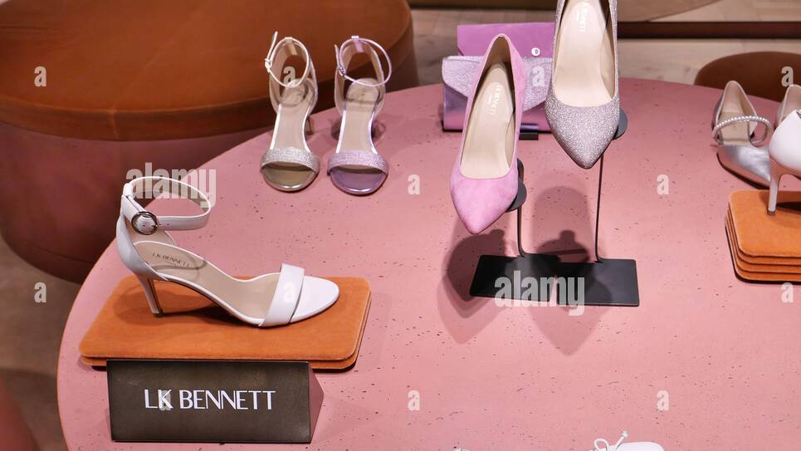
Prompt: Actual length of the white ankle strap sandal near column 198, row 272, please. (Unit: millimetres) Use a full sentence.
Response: At its longest, the white ankle strap sandal near column 198, row 272 measures roughly 215 millimetres.

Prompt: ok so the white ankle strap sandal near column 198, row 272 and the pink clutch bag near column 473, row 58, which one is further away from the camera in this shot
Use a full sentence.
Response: Seen from the camera, of the white ankle strap sandal near column 198, row 272 and the pink clutch bag near column 473, row 58 the further one is the pink clutch bag.

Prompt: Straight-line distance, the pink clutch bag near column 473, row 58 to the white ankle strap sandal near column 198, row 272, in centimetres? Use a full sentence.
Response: As the crow flies, the pink clutch bag near column 473, row 58 to the white ankle strap sandal near column 198, row 272 is 48.7 centimetres.

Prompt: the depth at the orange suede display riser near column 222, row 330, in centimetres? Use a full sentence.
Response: The distance from the camera to the orange suede display riser near column 222, row 330 is 129.4 centimetres.

